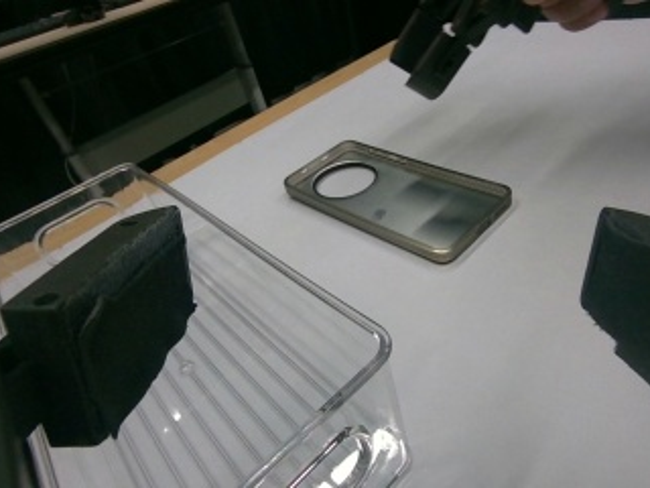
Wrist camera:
**Question:** Tell me the distance between the camera and the surface at (208, 149).
**Answer:** Around 55.2 centimeters

**Question:** What distance separates the surface at (494, 354) from the camera?
**Answer:** Around 20.5 centimeters

**Question:** Depth of the surface at (468, 452) from the viewer?
**Answer:** Around 17.5 centimeters

**Question:** camera to the surface at (610, 116) longer than camera to the surface at (443, 450)? Yes or no?
**Answer:** Yes

**Question:** How far is the surface at (411, 432) away from the surface at (468, 452)?
**Answer:** Around 2.5 centimeters

**Question:** For the surface at (303, 452) and the surface at (411, 432), whose distance to the camera is larger?
**Answer:** The surface at (411, 432)

